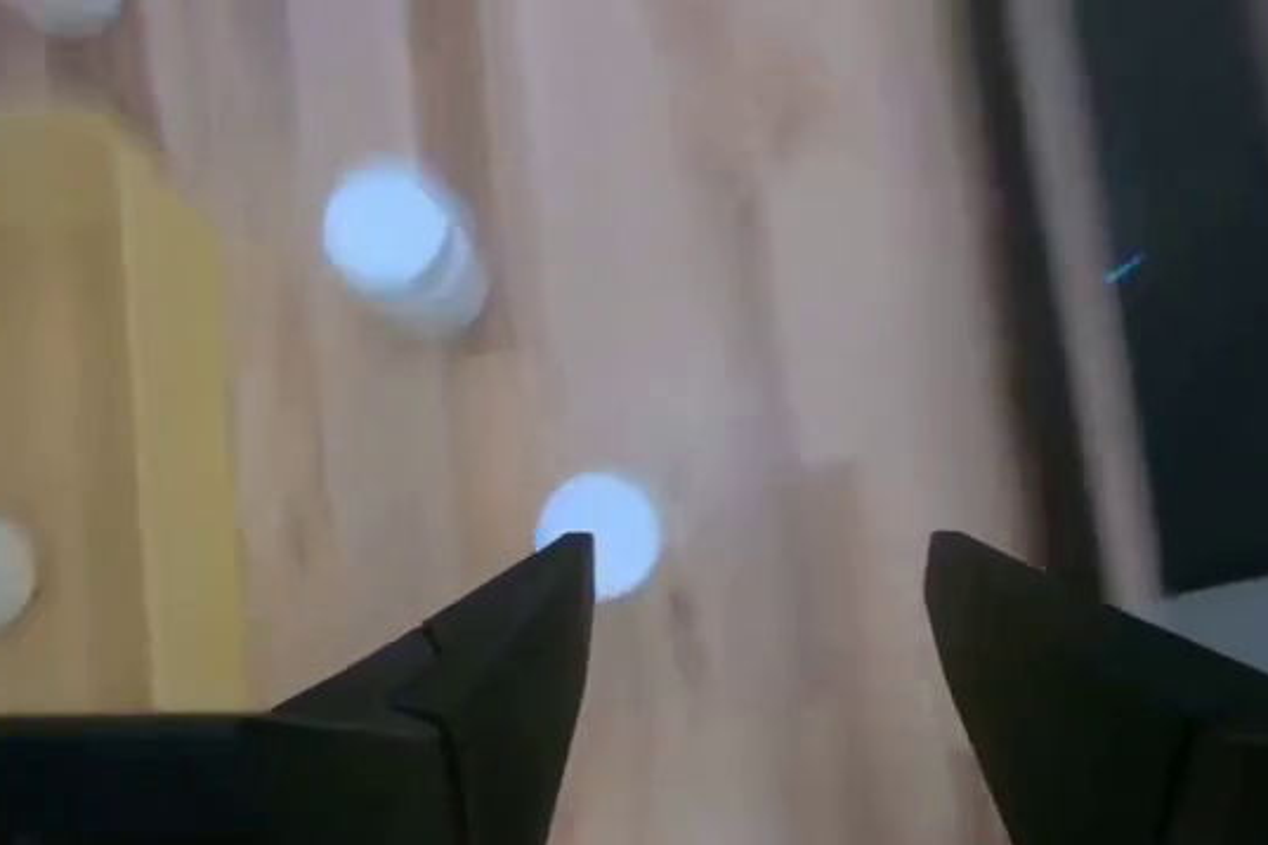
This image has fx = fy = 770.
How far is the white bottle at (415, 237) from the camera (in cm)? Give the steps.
True size: about 4.3 cm
Edges: (373, 305), (446, 189)
Size in the image = sqrt((446 - 373)^2 + (305 - 189)^2) = 137 px
Distance = focal length * true size / size in the image = 770 * 4.3 / 137 = 24.2 cm
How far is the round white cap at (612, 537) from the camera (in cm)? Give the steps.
True size: about 3.7 cm
Edges: (558, 491), (653, 572)
Size in the image = sqrt((653 - 558)^2 + (572 - 491)^2) = 125 px
Distance = focal length * true size / size in the image = 770 * 3.7 / 125 = 22.8 cm
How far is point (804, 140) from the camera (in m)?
0.315
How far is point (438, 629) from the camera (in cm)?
7.4
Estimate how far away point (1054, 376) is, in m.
0.312
